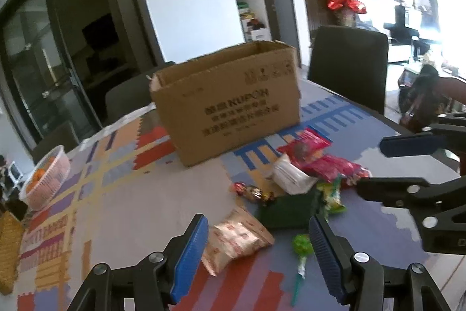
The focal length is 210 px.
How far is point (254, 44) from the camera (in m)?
0.38
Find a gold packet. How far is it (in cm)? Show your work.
Location: (236, 240)
Edge pixels: (221, 221), (241, 257)
Apparent span = sqrt((241 - 221)**2 + (257 - 221)**2) = 41 px
True span ~ 4.2 cm
Depth = focal length * true span / apparent span = 210 * 4.2 / 41 = 21.5 cm
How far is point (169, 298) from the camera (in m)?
0.06
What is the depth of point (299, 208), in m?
0.22
